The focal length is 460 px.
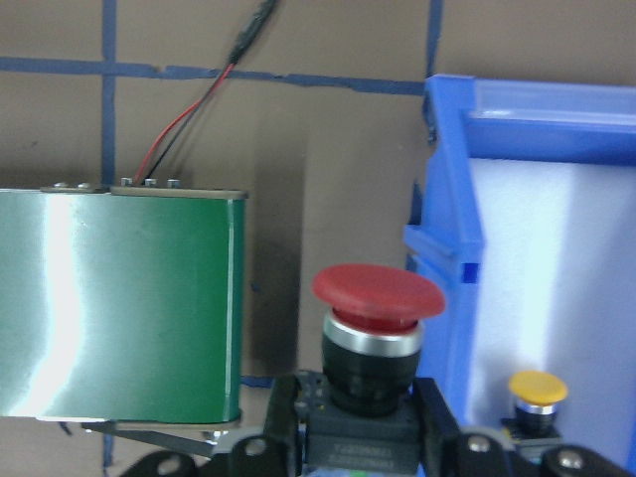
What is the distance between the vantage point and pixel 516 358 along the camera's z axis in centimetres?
34.7

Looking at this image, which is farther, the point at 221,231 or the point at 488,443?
the point at 221,231

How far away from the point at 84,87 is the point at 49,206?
0.11 metres

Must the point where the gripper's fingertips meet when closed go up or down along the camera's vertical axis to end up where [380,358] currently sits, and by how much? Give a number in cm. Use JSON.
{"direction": "up", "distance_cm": 2.6}

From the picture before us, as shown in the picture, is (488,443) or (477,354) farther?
(477,354)

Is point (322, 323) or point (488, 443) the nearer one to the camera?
point (488, 443)

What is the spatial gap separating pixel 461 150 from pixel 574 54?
0.16m

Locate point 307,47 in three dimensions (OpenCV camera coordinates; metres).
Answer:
(-0.012, -0.138, 0.338)

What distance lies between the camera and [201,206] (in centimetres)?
28.6

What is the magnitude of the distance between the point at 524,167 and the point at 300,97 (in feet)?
0.56

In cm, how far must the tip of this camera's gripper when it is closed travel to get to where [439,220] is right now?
15.2

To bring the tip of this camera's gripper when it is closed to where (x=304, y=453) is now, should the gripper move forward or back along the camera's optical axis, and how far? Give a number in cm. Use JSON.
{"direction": "back", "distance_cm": 2.9}

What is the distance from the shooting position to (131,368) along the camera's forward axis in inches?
11.88

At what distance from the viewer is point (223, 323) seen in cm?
30.1

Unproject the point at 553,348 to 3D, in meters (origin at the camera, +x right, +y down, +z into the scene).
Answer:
(0.173, 0.085, 0.346)

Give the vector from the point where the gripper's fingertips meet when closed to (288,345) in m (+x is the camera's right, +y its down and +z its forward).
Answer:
(-0.039, 0.029, 0.214)

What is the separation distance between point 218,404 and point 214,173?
167 millimetres

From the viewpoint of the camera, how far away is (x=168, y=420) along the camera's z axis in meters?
0.31

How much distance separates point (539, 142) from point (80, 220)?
0.30 meters

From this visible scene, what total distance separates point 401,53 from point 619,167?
0.18 m

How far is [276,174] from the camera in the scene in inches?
13.86

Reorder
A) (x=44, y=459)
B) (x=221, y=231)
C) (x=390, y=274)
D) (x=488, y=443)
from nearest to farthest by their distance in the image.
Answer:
(x=488, y=443), (x=390, y=274), (x=221, y=231), (x=44, y=459)

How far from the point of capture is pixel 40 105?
0.34 metres

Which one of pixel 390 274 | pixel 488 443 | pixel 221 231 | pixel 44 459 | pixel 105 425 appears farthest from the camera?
pixel 44 459

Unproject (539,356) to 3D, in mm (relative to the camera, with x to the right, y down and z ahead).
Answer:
(163, 92, 347)

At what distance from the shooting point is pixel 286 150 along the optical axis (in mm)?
349

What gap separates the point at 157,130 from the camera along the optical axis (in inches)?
13.59
